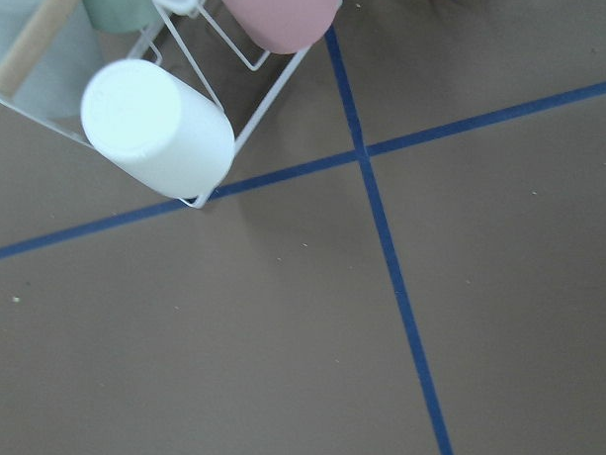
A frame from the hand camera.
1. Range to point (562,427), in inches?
14.1
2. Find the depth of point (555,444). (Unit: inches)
14.1
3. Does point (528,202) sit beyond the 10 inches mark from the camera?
yep
